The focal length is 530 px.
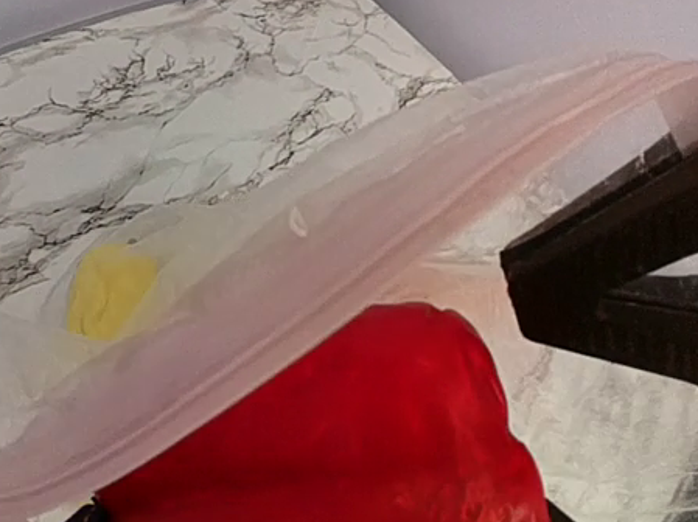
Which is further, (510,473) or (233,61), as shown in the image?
(233,61)

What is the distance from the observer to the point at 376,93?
1.679 ft

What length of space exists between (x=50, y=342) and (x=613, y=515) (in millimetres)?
457

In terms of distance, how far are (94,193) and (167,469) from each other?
0.31m

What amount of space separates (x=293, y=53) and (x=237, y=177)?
17.7 centimetres

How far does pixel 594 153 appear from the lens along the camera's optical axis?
1.766ft

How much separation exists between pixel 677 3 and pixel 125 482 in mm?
563

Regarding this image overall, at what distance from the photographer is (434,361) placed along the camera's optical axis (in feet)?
0.28

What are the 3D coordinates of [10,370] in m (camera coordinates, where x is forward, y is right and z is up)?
(0.259, -0.198, -0.065)

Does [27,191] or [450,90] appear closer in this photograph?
[27,191]

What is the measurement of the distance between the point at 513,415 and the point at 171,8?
1.614 feet

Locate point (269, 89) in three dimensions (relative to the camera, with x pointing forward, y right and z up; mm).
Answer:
(458, -71, 157)

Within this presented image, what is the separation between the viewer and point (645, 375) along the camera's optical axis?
47.6 cm

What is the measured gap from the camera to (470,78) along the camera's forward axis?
0.61 metres

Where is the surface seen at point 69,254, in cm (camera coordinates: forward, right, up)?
(31.5, -18.6, 0.5)

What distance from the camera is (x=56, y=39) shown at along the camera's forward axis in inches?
15.55

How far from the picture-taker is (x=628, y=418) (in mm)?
439

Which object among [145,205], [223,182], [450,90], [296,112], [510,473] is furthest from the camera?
[450,90]

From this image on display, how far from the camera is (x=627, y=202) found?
7.2 cm

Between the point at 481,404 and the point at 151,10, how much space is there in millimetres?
510

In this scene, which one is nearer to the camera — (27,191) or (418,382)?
(418,382)

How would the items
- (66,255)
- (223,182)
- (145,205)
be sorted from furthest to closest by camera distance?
(223,182) → (145,205) → (66,255)

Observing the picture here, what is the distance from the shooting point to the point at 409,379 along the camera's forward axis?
0.08 metres
